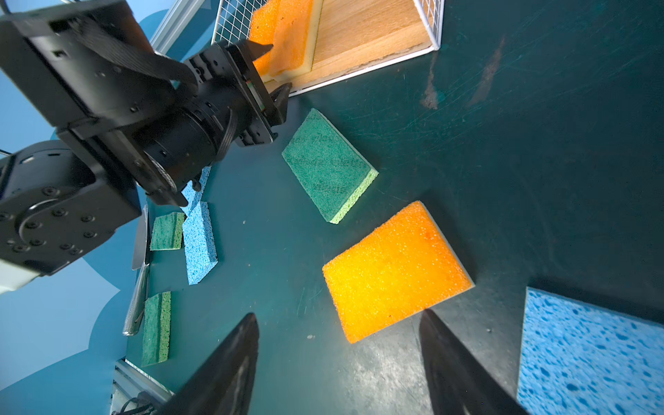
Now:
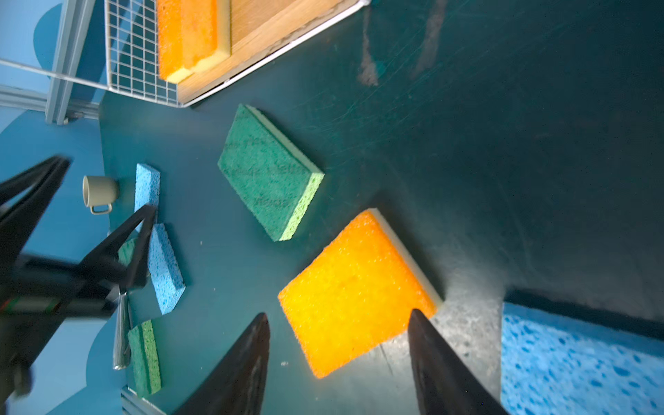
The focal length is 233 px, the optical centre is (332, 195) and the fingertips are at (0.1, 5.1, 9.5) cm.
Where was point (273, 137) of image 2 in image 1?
[339, 136]
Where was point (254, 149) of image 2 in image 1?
[321, 145]
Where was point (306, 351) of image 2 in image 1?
[342, 318]
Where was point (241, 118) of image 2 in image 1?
[312, 119]
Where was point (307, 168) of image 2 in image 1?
[368, 164]
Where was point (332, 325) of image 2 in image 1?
[372, 295]
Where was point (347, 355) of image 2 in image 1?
[383, 322]
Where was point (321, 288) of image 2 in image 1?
[366, 262]
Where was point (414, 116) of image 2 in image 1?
[465, 135]
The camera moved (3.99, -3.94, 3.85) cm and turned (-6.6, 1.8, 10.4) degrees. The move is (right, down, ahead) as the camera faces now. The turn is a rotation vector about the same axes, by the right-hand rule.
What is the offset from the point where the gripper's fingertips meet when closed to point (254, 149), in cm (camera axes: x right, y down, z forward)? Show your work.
Same point in image 1: (321, 145)
Lens distortion: small
With the camera's turn undone = (321, 145) rotated by (6.6, -1.8, -10.4) degrees = (302, 120)
Shift in x = 302 - 254 = 48 px
Pixels from centre = 302 - 332 = -30 px
Depth = (focal length · move right - pixels from centre · move ahead) / shift = (233 · 3.99 - (-30) · 3.85) / 48 = (929.67 - (-115.5)) / 48 = 1045.17 / 48 = 21.8 cm
Right of the camera ≈ -7.3 cm
Down from the camera ≈ -4.0 cm
From the fingertips = (right, down, depth) - fingertips = (-7.3, -4.0, 21.8) - (0.1, 5.1, 9.5) = (-7.4, -9.1, 12.3) cm
Would the fingertips close on that exact spot? no
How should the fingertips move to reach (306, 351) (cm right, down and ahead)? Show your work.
Same point in image 1: (342, 318)
Lens distortion: small
With the camera's turn undone = (342, 318) rotated by (6.6, -1.8, -10.4) degrees = (353, 283)
Shift in y = 283 - 351 = -68 px
Pixels from centre = 283 - 195 = 88 px
Depth = (focal length · move down - pixels from centre · move ahead) / shift = (233 · (-3.94) - 88 · 3.85) / (-68) = (-918.02 - 338.8) / (-68) = -1256.82 / (-68) = 18.5 cm
Right of the camera ≈ -2.0 cm
Down from the camera ≈ 11.6 cm
From the fingertips = (right, down, depth) - fingertips = (-2.0, 11.6, 18.5) - (0.1, 5.1, 9.5) = (-2.1, 6.5, 9.0) cm
Would the fingertips close on that exact spot? no
